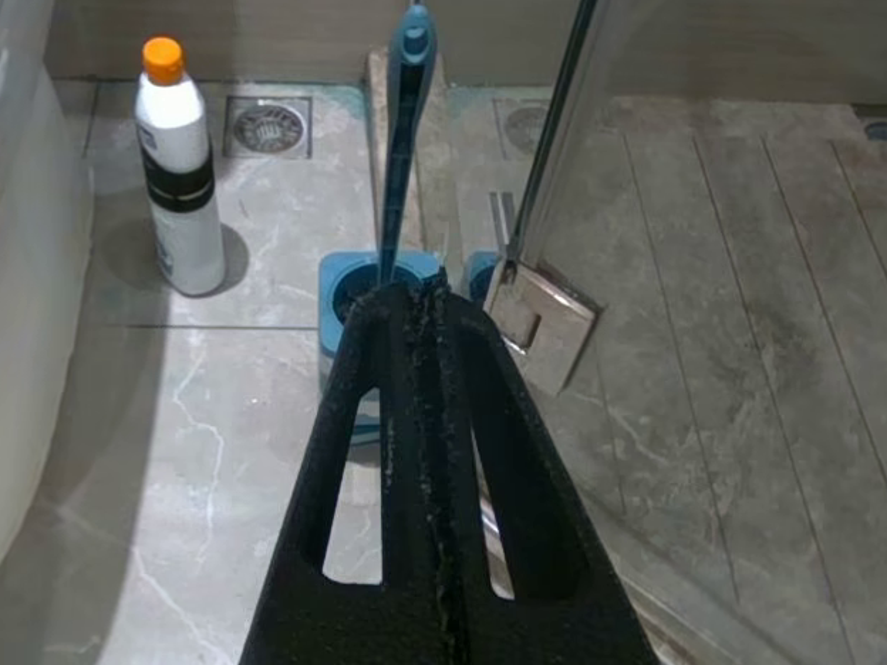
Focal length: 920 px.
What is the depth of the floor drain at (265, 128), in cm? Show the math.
Physical span: about 8.5 cm
Endpoints: (230, 128), (303, 128)
Span in pixels = 303 - 230 = 73 px
Distance from the camera = focal length * physical span / span in pixels = 920 * 8.5 / 73 = 107.1 cm
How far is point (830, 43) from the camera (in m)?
0.348
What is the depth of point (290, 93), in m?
1.116
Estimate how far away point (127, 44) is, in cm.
107.1
